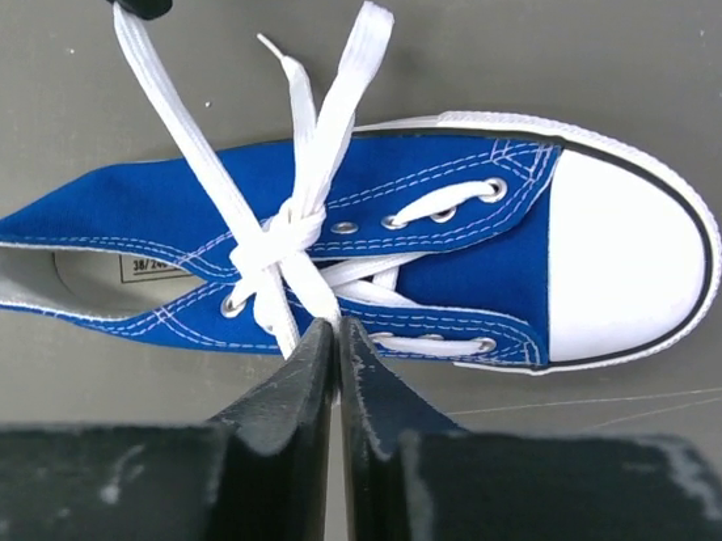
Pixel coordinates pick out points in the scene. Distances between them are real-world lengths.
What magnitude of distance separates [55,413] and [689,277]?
0.283 m

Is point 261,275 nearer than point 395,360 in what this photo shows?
Yes

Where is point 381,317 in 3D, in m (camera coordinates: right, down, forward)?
(0.006, 0.014, 0.152)

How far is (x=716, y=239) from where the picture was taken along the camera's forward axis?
0.158m

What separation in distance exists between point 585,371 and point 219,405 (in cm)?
16.0

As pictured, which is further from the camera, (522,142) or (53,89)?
(53,89)

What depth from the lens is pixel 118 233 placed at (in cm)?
19.0

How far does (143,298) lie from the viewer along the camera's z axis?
0.706 ft

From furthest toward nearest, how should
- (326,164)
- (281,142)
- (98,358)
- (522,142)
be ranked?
(98,358) → (281,142) → (522,142) → (326,164)

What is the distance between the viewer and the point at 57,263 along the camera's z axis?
212 mm

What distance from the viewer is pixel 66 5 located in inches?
9.01

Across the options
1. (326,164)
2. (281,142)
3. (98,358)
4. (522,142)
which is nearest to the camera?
(326,164)

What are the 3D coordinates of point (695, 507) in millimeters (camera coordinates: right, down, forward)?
(21, 15, 32)

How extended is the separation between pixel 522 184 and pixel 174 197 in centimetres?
12.7

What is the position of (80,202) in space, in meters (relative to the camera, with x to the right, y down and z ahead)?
(-0.106, -0.026, 0.190)

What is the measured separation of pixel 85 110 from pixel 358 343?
0.193m

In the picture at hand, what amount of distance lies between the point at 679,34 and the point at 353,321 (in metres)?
0.160

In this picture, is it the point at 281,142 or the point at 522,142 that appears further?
the point at 281,142

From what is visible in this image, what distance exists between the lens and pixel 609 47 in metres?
0.190

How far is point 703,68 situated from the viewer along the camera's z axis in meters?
0.185

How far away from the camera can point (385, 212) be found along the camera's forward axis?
17.7 centimetres

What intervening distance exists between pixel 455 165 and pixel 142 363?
17.3 cm

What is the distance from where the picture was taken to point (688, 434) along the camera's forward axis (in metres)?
0.201
